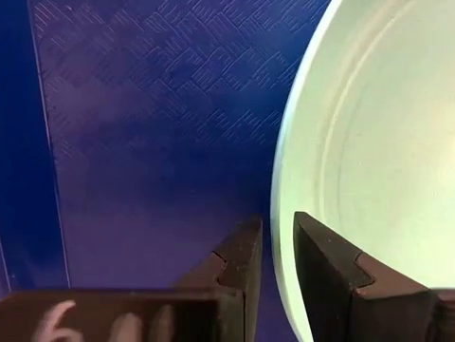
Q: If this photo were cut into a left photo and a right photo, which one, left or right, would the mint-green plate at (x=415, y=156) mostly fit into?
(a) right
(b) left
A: a
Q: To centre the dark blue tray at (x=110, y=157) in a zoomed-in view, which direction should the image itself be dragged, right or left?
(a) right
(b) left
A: a
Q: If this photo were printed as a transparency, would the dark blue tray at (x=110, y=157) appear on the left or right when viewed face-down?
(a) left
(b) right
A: b
